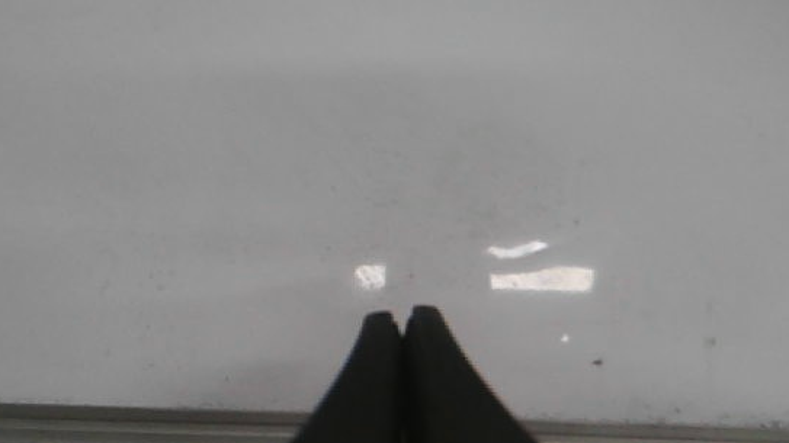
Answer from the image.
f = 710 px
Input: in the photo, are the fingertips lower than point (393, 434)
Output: No.
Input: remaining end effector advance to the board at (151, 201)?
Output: 5.7 cm or so.
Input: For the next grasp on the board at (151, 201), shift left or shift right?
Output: Left, I think.
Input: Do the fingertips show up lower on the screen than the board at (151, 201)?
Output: Yes.
